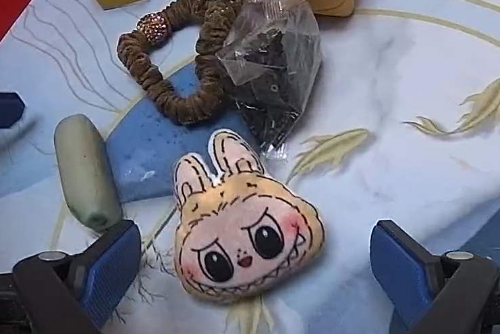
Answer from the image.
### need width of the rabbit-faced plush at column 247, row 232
4.4 centimeters

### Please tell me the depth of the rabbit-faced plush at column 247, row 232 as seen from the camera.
15.4 centimeters

